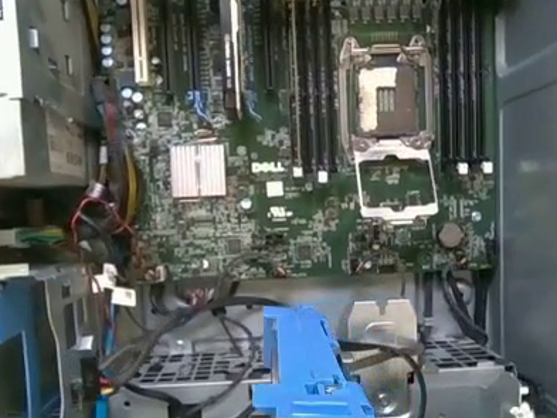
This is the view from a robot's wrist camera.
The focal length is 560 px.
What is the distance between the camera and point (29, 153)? Somewhere near 33.1 centimeters.
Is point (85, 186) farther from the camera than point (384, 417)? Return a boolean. True
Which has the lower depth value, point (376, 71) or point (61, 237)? It looks like point (61, 237) is nearer.
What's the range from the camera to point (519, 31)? Its depth is about 45.6 centimeters.
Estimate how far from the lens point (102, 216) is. Roughly 41.4 centimeters from the viewpoint.
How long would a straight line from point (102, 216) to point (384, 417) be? Just about 25.4 centimeters.
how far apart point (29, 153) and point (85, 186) Around 12.7 centimeters, point to point.
